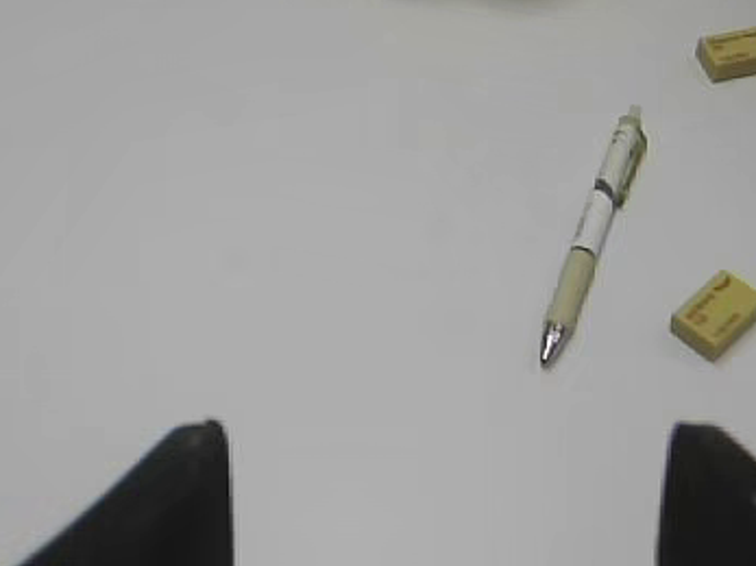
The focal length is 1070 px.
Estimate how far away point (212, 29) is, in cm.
54.0
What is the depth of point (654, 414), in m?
0.38
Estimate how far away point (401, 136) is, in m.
0.48
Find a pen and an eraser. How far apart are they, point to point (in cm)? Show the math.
Pen: at (624, 155), depth ≈ 45.7 cm
Eraser: at (720, 312), depth ≈ 39.4 cm
Difference in the image plane ≈ 6.6 cm
Depth difference = 45.7 − 39.4 = 6.3 cm
Total distance = √(difference in the image plane² + depth difference²) = √(6.6² + 6.3²) = 9.1 cm
